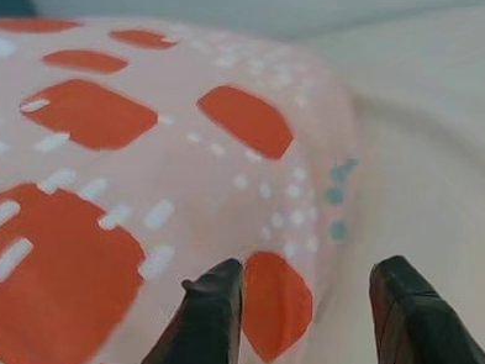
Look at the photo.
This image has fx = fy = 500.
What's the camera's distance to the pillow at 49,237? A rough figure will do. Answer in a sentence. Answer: The depth is 151mm.
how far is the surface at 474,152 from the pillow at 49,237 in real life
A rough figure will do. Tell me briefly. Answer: Approximately 351mm.
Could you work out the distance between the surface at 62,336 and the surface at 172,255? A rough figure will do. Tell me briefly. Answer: Just about 44mm.
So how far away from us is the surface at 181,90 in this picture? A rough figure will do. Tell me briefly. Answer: Maybe 260mm.
